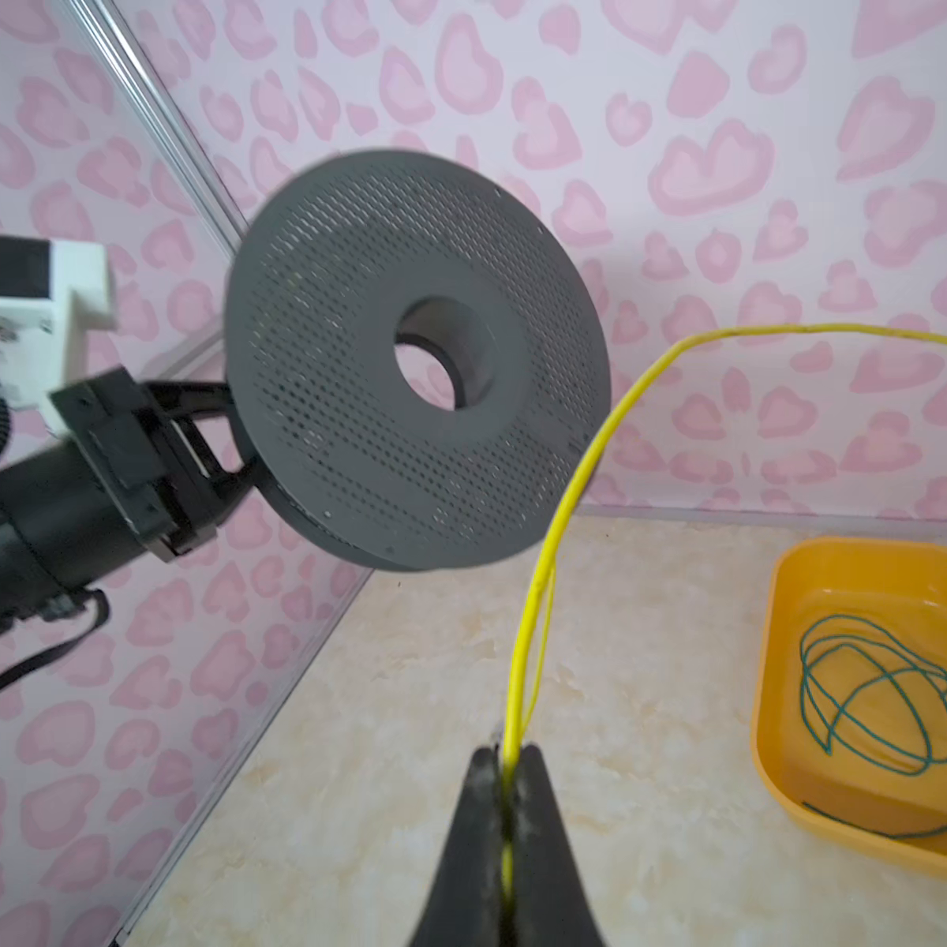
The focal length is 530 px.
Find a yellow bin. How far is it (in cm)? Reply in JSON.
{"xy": [913, 586], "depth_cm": 48.7}
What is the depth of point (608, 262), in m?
0.549
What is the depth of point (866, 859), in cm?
38.6
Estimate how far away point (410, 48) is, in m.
0.503
